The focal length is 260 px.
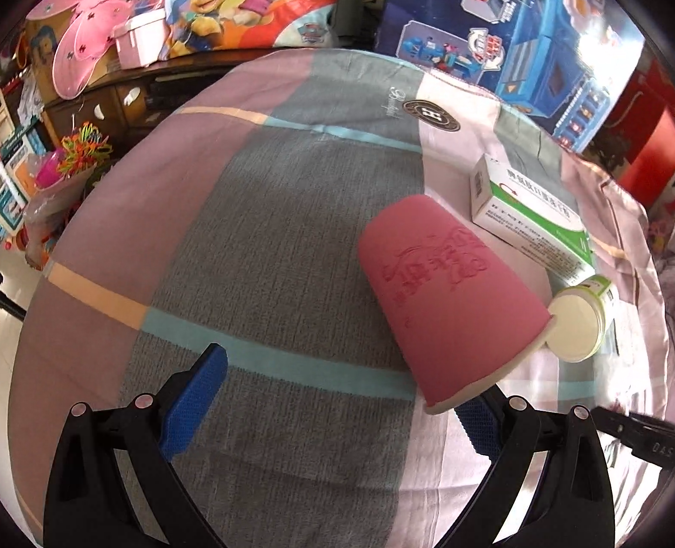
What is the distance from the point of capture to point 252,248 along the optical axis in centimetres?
15.4

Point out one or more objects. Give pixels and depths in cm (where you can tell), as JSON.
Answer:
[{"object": "pink paper cup", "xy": [445, 297]}, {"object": "box", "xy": [526, 212], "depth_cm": 16.6}]

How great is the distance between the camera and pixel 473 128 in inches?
11.60

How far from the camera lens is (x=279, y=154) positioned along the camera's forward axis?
20.0 centimetres

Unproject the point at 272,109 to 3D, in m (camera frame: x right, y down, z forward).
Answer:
(-0.068, -0.177, 0.236)

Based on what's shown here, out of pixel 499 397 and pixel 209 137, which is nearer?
pixel 499 397

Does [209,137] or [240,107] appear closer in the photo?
[209,137]

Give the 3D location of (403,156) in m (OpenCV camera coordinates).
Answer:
(0.061, -0.108, 0.220)

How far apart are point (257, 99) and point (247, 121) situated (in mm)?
53

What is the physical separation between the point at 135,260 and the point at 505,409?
0.206 meters

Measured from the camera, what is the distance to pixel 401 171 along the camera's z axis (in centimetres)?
20.8

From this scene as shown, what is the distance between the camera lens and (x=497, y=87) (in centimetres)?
27.1

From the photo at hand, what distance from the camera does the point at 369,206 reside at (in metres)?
0.183

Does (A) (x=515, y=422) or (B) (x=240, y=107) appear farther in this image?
(B) (x=240, y=107)

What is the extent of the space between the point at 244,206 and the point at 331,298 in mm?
88

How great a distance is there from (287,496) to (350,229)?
0.161 meters

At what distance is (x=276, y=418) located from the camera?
11.2 cm

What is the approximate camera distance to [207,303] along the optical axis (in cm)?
13.3
